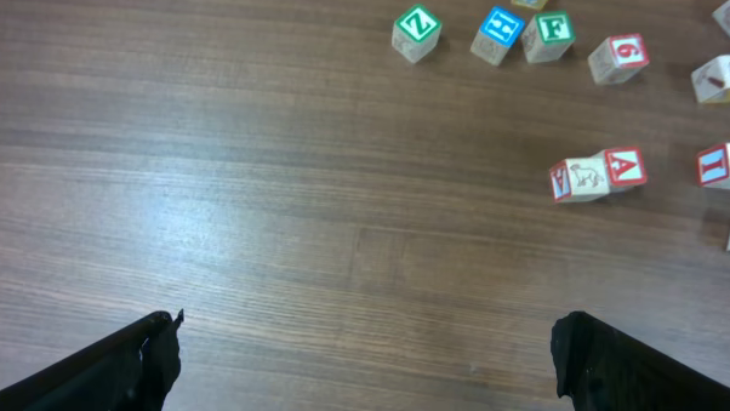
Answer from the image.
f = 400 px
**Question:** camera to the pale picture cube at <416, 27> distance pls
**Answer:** About 33.5 cm from the camera.

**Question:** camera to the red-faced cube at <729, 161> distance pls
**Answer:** About 30.8 cm from the camera.

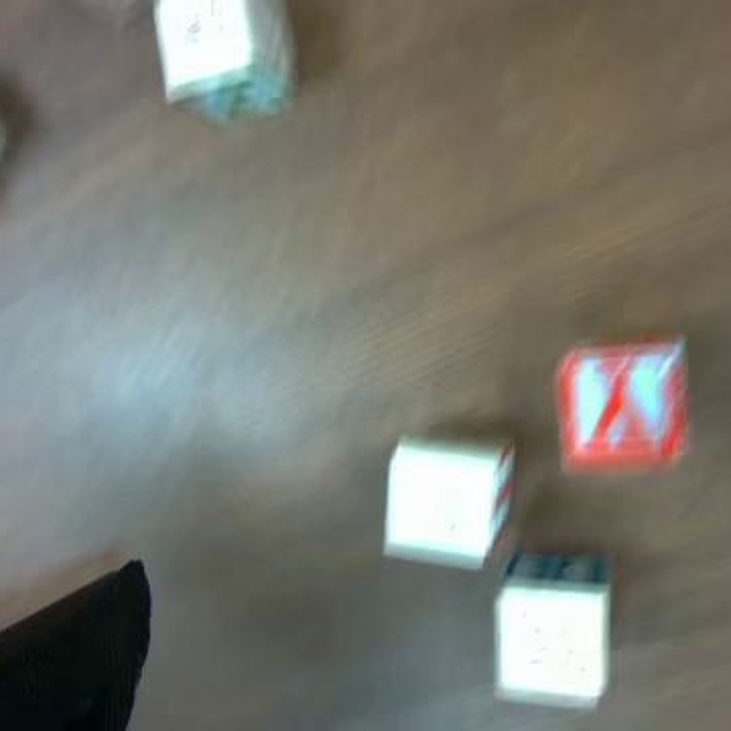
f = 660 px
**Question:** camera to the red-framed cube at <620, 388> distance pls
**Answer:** About 17.3 cm from the camera.

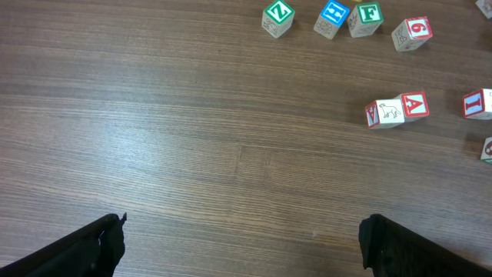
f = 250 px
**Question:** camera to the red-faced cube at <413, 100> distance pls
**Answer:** About 29.2 cm from the camera.

